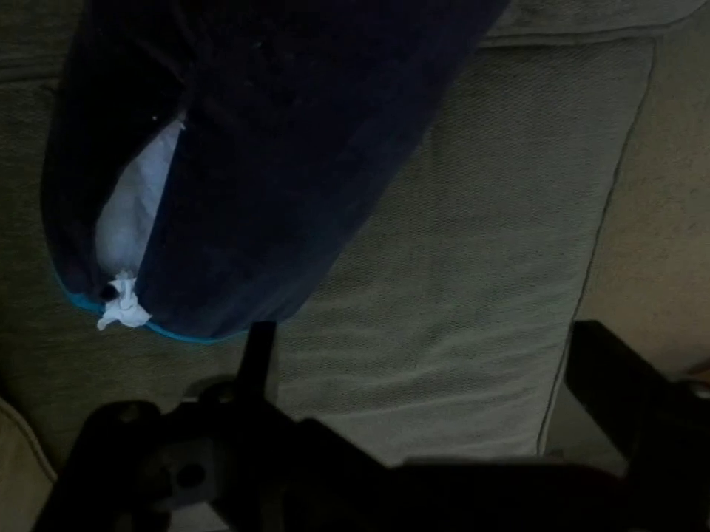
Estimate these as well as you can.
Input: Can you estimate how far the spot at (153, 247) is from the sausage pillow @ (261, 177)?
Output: 2.4 in.
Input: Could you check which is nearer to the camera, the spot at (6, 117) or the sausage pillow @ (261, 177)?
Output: The sausage pillow @ (261, 177).
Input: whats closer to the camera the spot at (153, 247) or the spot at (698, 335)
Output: The spot at (153, 247).
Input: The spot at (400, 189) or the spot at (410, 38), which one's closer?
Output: The spot at (410, 38).
